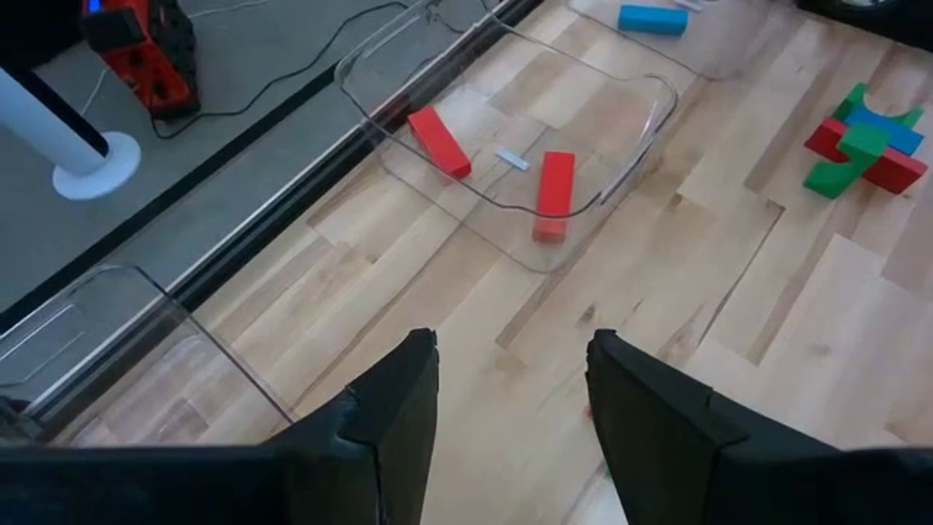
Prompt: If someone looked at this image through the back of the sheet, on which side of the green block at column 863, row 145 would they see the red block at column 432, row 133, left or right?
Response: Right

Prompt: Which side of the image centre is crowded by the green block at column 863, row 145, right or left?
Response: Right

